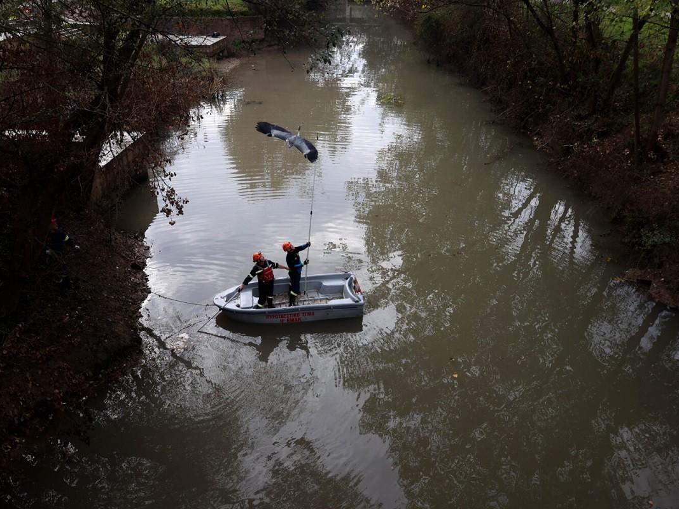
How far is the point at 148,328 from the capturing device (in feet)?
31.4

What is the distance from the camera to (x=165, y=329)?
9.62 m

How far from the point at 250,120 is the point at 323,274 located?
12.1 metres

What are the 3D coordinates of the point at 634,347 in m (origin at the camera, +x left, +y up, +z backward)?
(-6.00, -1.89, -9.88)

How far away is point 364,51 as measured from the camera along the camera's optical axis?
36672mm

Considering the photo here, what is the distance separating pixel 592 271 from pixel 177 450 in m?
10.4

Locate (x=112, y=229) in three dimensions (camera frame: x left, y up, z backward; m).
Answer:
(5.65, 0.63, -11.77)

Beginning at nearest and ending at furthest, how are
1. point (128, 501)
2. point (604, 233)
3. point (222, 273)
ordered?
point (128, 501) → point (222, 273) → point (604, 233)

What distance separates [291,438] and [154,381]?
2.74 meters

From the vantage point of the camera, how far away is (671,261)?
35.7 ft

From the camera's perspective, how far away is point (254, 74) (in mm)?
28289

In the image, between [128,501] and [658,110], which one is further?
[658,110]

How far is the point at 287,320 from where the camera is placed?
9902 mm

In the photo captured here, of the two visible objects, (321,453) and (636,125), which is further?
(636,125)

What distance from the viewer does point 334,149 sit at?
18374 millimetres

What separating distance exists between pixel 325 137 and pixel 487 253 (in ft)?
30.7

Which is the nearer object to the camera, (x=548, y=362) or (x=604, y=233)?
(x=548, y=362)

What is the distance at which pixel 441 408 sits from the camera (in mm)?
8234

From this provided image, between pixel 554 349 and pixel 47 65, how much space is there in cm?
1033

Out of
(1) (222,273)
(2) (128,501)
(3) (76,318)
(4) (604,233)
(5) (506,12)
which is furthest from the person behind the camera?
(5) (506,12)

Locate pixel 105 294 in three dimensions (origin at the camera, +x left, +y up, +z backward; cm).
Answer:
(475, -81, -960)

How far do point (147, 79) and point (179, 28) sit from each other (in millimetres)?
1336

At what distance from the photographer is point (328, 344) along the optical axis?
962 centimetres
